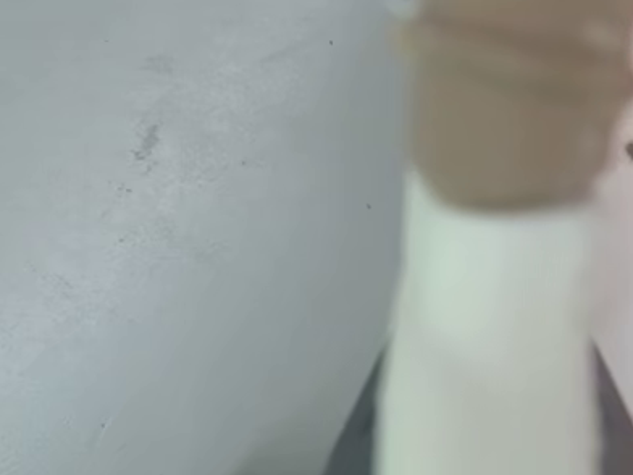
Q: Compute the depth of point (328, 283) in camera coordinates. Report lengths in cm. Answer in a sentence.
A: The range from the camera to point (328, 283) is 43.2 cm.
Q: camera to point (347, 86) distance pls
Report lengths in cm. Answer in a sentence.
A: The camera is separated from point (347, 86) by 40.8 cm.
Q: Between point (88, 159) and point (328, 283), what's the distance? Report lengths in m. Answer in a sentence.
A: Point (88, 159) and point (328, 283) are 0.130 m apart.
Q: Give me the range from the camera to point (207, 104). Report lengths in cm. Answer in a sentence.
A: In this image, the depth of point (207, 104) is roughly 41.1 cm.
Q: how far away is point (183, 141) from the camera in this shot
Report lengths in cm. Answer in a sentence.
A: Point (183, 141) lies at roughly 41.5 cm from the camera.
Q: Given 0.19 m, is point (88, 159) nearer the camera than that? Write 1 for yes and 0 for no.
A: 0
